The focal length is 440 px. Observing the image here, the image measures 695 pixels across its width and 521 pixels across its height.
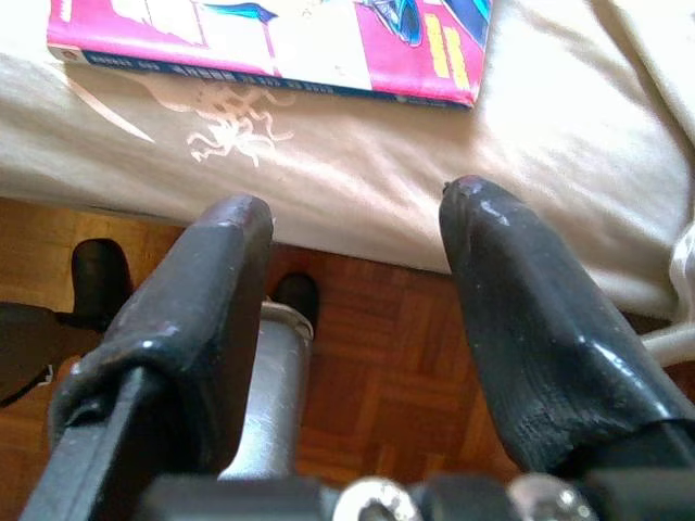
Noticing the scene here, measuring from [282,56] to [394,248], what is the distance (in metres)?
0.121

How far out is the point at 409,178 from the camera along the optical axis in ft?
0.771

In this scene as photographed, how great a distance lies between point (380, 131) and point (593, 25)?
119 mm

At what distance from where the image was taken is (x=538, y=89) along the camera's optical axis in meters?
0.220

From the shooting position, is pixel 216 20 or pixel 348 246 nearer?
pixel 216 20

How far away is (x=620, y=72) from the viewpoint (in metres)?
0.217

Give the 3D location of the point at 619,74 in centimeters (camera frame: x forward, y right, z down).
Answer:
(21.7, 14.1, -9.4)

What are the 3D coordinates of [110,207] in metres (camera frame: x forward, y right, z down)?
(0.265, -0.144, -0.031)

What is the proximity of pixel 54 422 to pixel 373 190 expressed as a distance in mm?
198

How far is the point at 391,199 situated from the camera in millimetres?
241

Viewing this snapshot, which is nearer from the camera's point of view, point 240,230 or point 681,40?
point 240,230

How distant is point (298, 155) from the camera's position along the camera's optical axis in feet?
0.769

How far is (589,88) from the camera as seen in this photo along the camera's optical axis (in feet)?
0.719

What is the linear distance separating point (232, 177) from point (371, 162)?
3.14 inches

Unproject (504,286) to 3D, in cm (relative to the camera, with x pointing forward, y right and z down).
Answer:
(6.8, 2.5, 0.4)

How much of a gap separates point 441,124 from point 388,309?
73.0 cm

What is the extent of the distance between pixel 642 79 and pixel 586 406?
228 millimetres

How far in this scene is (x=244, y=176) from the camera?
245 millimetres

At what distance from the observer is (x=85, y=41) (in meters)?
0.215

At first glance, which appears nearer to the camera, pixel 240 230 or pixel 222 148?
pixel 240 230

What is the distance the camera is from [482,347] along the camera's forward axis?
0.077 m
